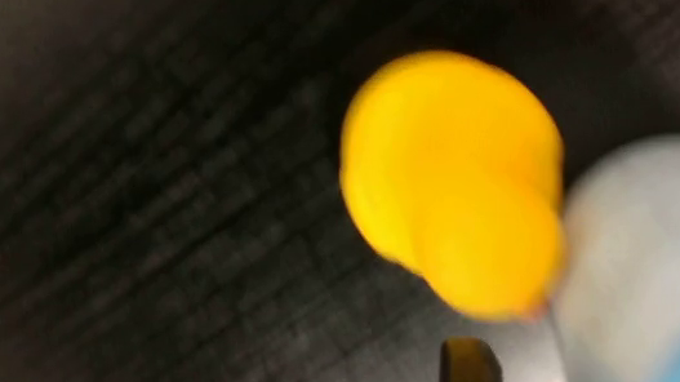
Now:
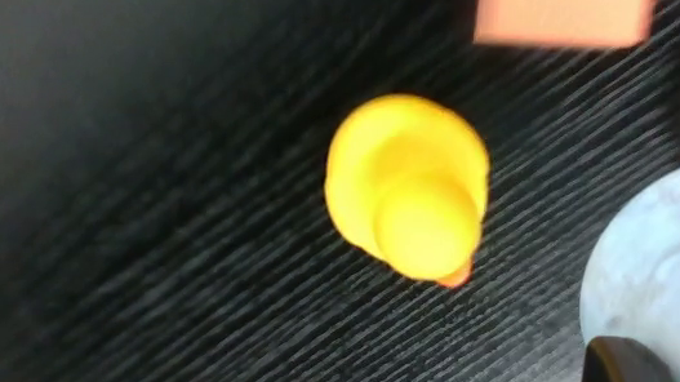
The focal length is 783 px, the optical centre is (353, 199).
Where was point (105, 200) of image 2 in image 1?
[33, 177]
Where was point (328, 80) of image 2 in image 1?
[321, 20]
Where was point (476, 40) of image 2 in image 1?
out of view
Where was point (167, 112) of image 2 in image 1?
[108, 63]
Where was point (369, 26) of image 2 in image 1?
out of view
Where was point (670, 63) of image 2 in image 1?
out of view
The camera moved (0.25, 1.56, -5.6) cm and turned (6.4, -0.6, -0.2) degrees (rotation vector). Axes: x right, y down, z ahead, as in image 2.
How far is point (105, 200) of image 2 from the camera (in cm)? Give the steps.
Match in image 1: (33, 177)
Lens distortion: small
Without the rotation = (33, 177) rotated by (-6.4, 0.6, 0.2) degrees = (42, 263)
Disparity in x = 42 - 105 = -63 px
Pixels from centre = 42 - 353 = -311 px
Depth = (focal length × move right - pixels from centre × move ahead) / disparity = (783 × 0.25 - (-311) × (-5.6)) / (-63) = (195.75 - 1741.6) / (-63) = -1545.85 / (-63) = 24.5 cm
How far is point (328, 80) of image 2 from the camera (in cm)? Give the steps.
Match in image 1: (321, 20)
Lens distortion: small
Without the rotation = (321, 20) rotated by (-6.4, 0.6, 0.2) degrees = (330, 110)
Disparity in y = 110 - 80 = 30 px
Pixels from centre = 110 - 199 = -89 px
Depth = (focal length × move down - pixels from centre × move ahead) / disparity = (783 × 1.56 - (-89) × (-5.6)) / 30 = (1221.48 - 498.4) / 30 = 723.08 / 30 = 24.1 cm
